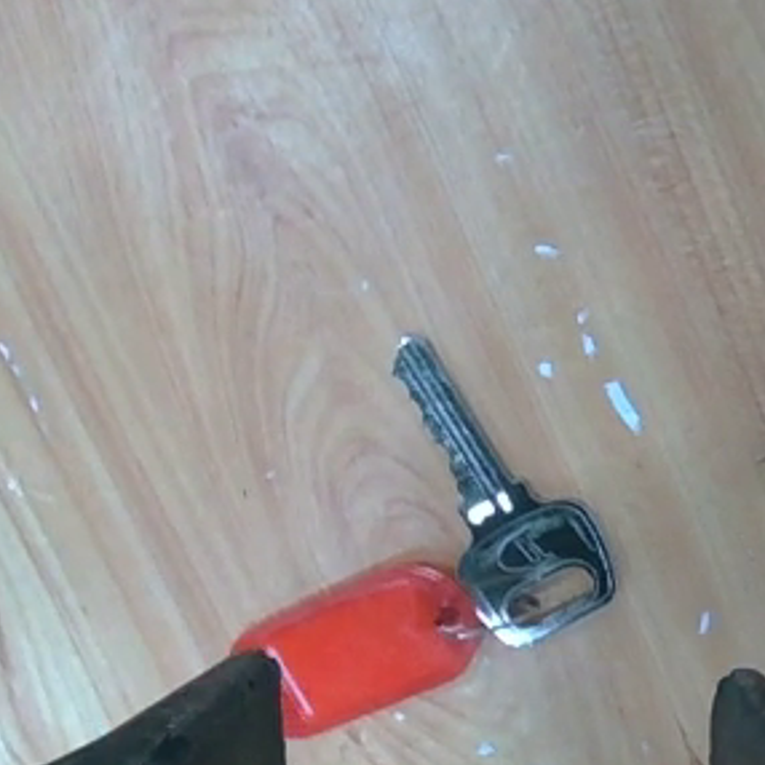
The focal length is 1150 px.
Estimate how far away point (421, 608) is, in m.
0.191
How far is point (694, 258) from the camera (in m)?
0.171
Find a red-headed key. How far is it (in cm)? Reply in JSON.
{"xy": [373, 643], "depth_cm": 19.4}
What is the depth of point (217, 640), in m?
0.204
